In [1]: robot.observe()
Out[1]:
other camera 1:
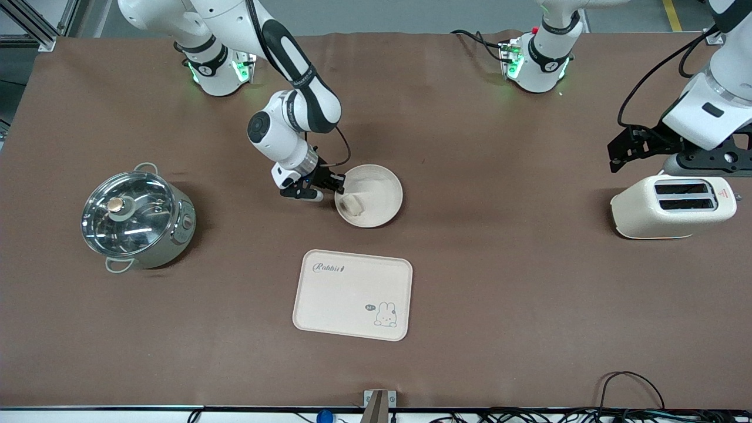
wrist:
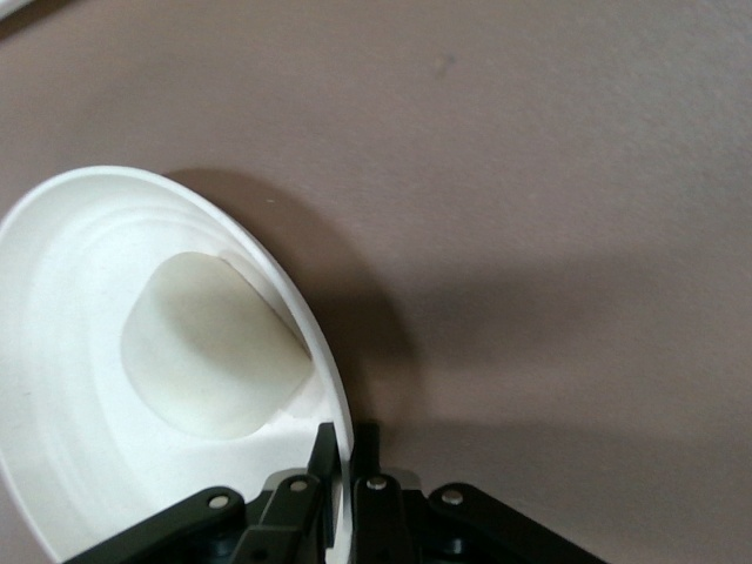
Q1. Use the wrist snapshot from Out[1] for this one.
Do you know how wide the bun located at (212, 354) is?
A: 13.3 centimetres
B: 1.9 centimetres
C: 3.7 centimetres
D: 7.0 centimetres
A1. D

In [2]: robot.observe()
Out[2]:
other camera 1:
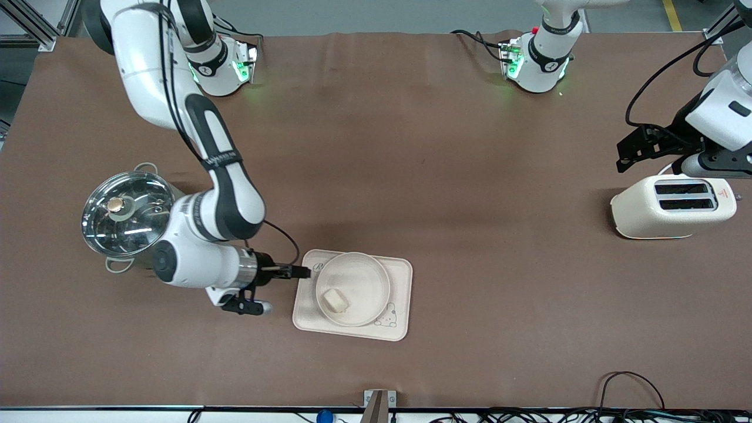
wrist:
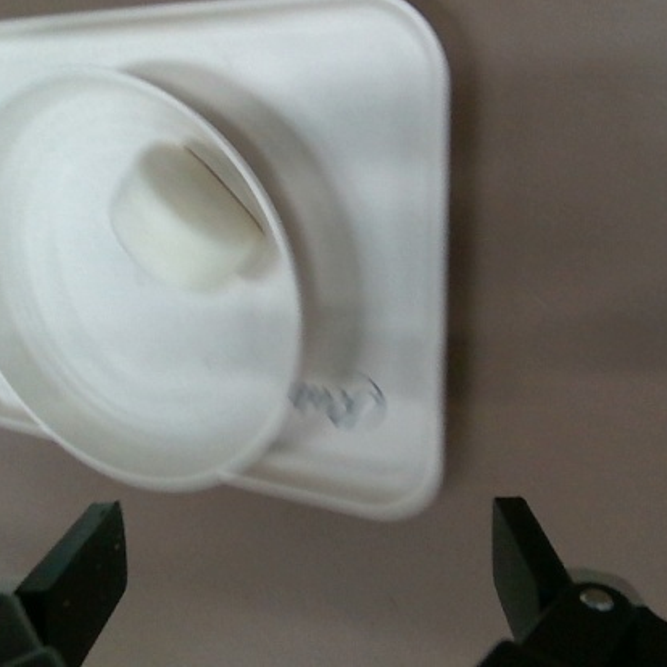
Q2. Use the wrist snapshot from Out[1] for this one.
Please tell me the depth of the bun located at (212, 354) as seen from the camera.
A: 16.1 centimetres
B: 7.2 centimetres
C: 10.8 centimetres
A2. A

